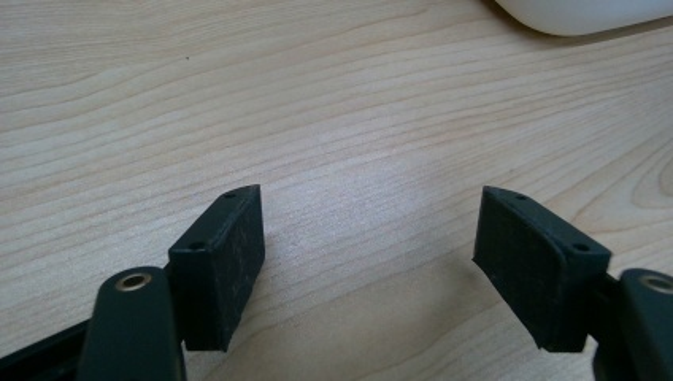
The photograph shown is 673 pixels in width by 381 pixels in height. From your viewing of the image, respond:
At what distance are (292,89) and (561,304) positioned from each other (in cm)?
11.8

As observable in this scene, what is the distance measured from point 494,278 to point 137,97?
0.141 metres

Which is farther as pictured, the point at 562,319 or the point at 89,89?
the point at 89,89

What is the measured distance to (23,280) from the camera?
9.7 centimetres

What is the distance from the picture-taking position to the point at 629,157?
13.7cm

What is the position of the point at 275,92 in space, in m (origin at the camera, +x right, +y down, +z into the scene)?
(-0.025, -0.040, 0.141)

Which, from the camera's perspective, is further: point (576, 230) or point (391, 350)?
point (391, 350)

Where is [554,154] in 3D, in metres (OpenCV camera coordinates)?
(0.086, -0.014, 0.135)

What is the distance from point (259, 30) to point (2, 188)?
0.377ft

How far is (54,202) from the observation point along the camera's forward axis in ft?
0.360

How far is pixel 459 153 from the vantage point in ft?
0.433

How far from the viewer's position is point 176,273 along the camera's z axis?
2.38 inches

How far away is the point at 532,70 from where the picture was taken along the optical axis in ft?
0.528

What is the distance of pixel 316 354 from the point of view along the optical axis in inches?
3.65

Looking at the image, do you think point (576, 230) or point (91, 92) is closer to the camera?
point (576, 230)

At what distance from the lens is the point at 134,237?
10.6 cm
